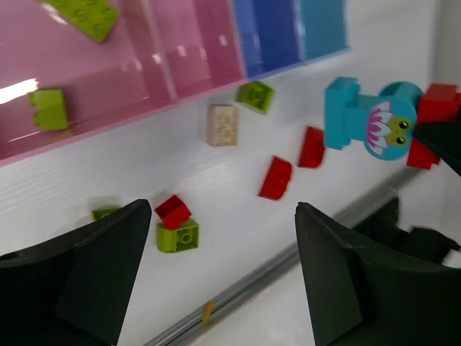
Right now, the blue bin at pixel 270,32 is 25.2 cm from the gripper tips.
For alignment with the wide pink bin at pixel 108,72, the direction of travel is left.
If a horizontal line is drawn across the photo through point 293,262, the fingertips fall above it.
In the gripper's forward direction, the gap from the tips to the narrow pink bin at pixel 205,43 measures 21.9 cm.
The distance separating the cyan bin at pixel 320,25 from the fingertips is 30.4 cm.
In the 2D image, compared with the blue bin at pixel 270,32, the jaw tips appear lower.
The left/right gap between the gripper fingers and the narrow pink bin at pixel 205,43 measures 2.3 cm left.
